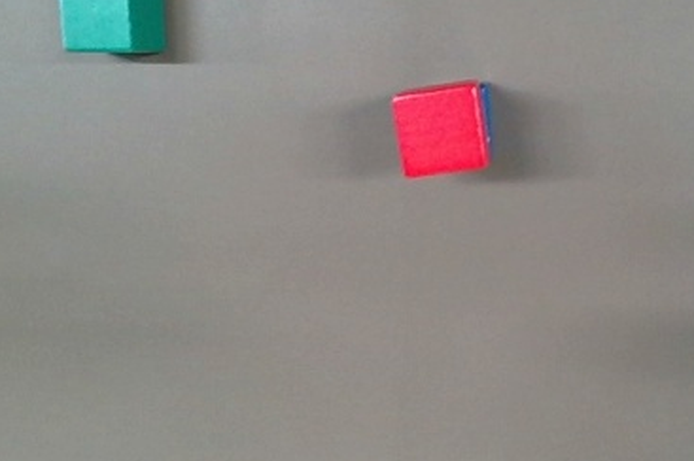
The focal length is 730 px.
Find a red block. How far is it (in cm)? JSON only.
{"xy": [443, 121], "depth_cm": 44.0}
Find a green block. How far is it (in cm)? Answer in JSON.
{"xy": [110, 14], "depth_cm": 47.3}
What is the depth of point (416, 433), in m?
0.567
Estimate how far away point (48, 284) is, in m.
0.576
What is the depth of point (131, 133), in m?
0.541
